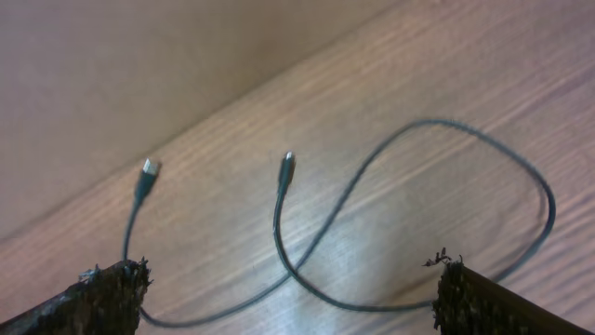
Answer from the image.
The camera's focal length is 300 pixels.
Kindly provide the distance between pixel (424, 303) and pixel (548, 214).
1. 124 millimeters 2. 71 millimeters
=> 1
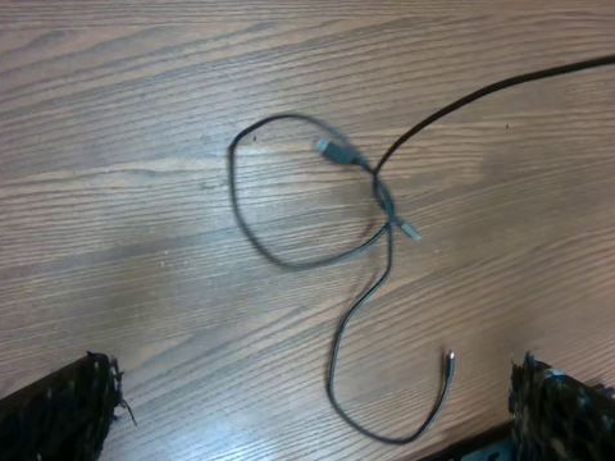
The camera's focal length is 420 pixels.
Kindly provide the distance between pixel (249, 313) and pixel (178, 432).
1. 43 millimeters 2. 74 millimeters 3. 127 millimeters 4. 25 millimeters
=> 3
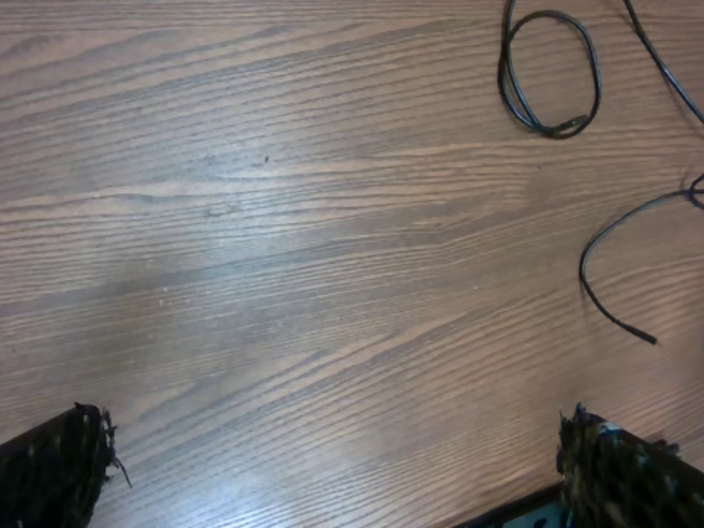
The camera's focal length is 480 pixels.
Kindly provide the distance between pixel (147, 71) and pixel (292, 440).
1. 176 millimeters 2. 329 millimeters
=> 2
